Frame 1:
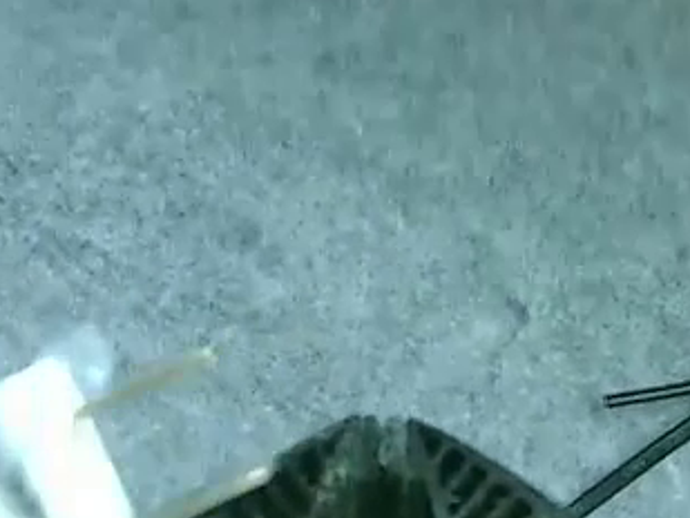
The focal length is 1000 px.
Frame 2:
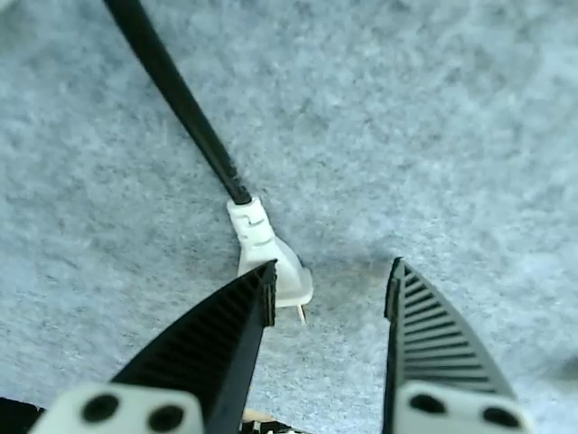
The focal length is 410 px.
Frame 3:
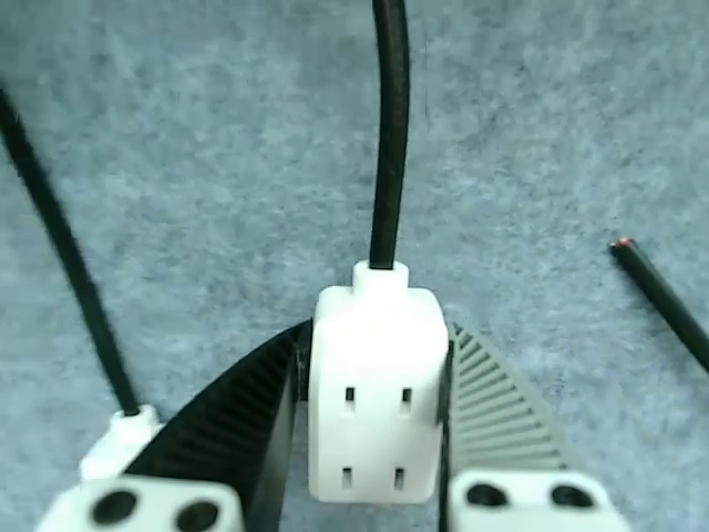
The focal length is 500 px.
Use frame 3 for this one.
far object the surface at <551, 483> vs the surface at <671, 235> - the surface at <671, 235>
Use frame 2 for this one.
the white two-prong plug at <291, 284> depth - 13.2 centimetres
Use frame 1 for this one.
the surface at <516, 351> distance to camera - 28.4 centimetres
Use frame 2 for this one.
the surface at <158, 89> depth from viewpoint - 9.0 centimetres
